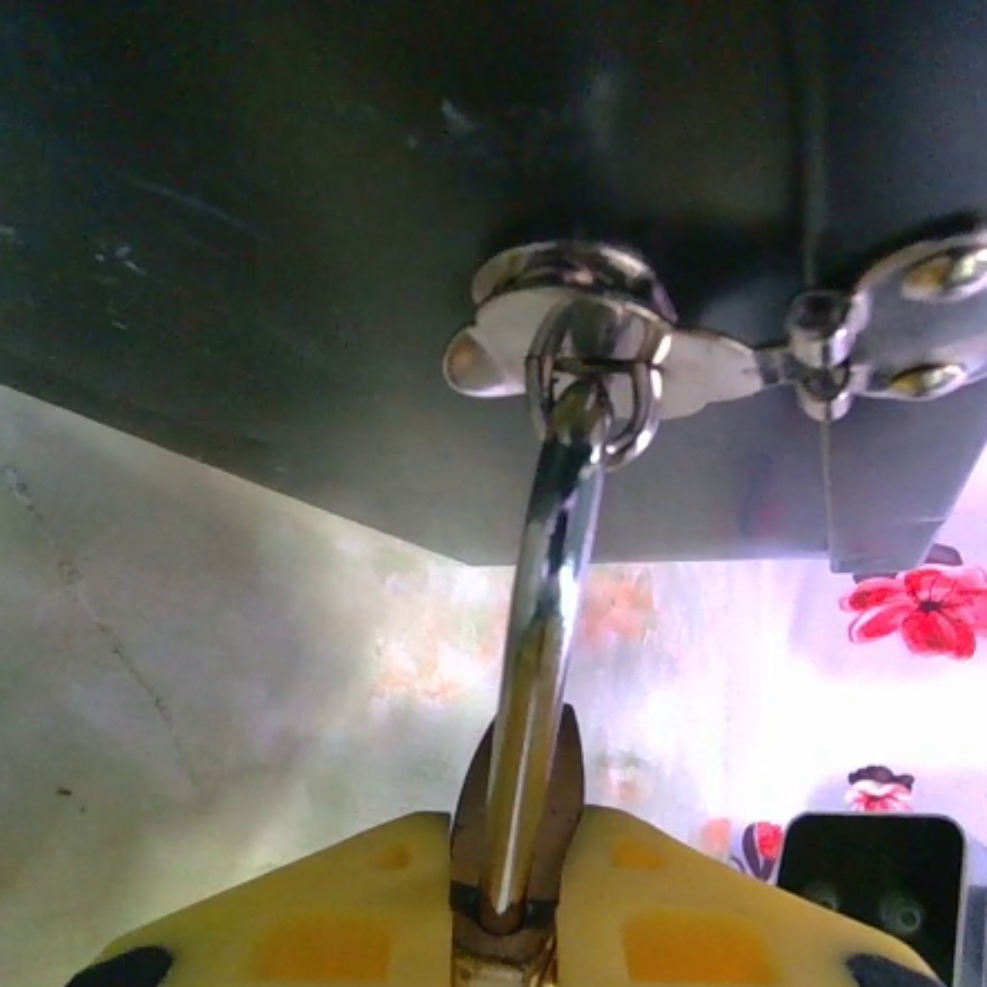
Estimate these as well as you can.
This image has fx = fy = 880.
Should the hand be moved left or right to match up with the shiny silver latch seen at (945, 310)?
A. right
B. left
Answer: A
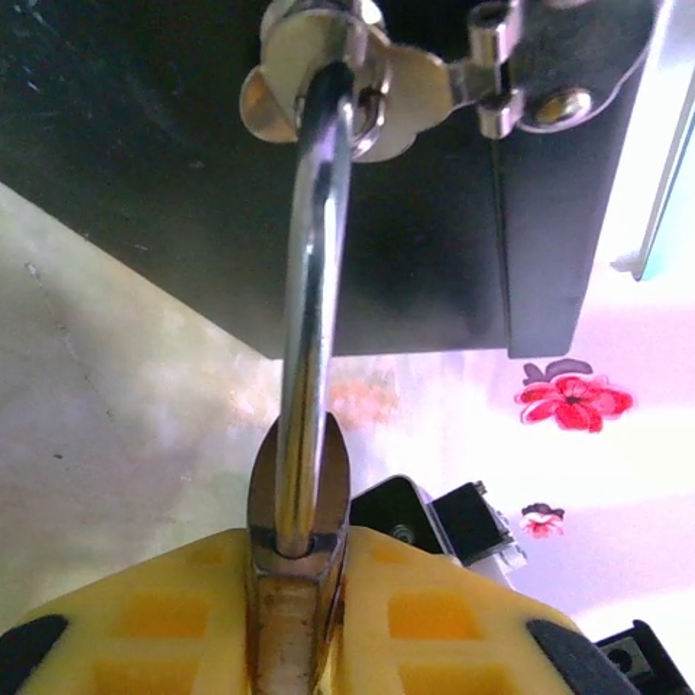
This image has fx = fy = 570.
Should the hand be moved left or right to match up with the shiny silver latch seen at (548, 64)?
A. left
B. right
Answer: B
